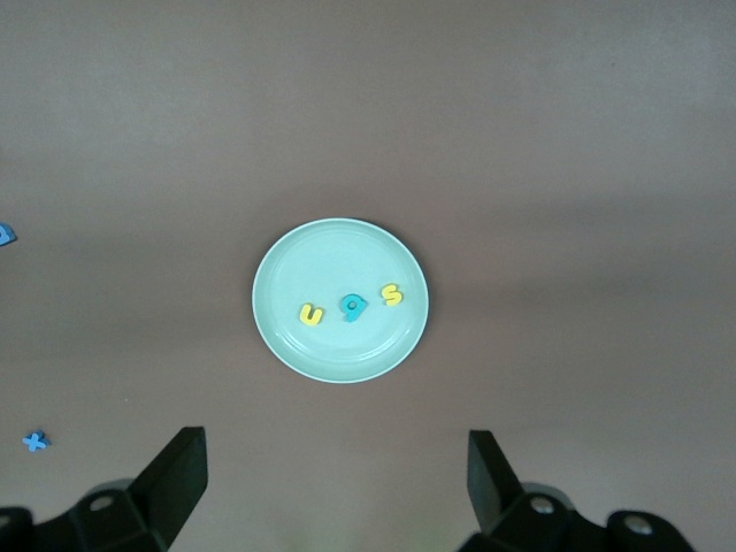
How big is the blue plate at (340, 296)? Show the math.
Physical span ~ 20.1 cm
Edges: (252, 300), (428, 300)
Span in the image = 428 - 252 = 176 px
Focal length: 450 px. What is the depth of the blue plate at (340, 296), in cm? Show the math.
Distance = focal length * physical span / span in the image = 450 * 20.1 / 176 = 51.4 cm
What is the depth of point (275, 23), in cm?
44.0
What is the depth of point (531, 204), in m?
0.49
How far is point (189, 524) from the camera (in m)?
0.63
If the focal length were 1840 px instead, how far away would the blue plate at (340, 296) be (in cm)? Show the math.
Distance = focal length * physical span / span in the image = 1840 * 20.1 / 176 = 210.1 cm
